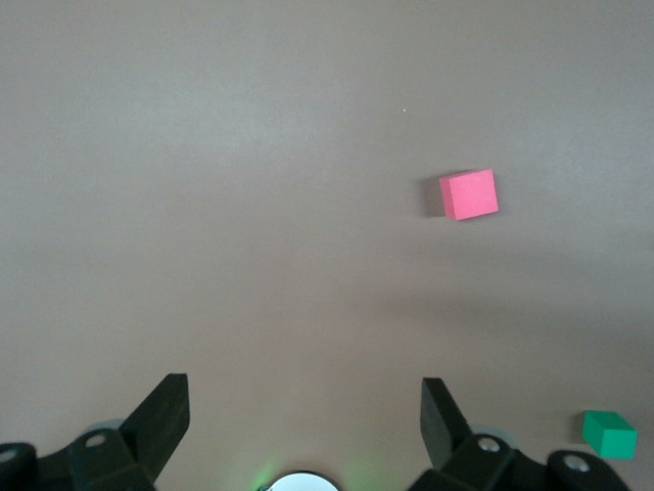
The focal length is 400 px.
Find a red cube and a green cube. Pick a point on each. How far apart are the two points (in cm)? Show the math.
Red cube: at (468, 191), depth ≈ 54.3 cm
Green cube: at (607, 432), depth ≈ 60.8 cm
Gap in the image plane ≈ 43.4 cm
Depth gap = 60.8 - 54.3 = 6.5 cm
Distance = sqrt(gap in the image plane^2 + depth gap^2) = sqrt(43.4^2 + 6.5^2) = 43.9 cm
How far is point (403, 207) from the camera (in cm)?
60.8
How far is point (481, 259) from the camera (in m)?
0.616
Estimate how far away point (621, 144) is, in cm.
57.6
